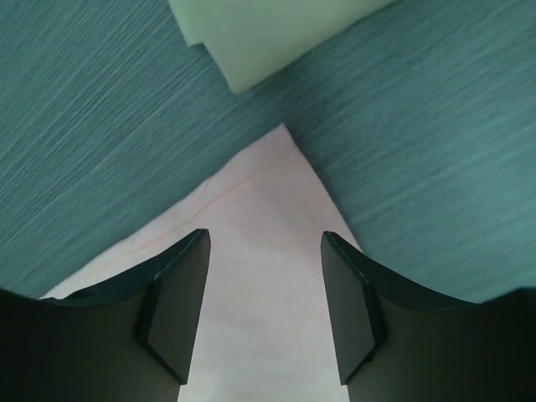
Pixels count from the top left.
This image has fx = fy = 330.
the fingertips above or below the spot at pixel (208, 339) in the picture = above
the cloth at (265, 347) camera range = 24 cm
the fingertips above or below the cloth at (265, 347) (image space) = above
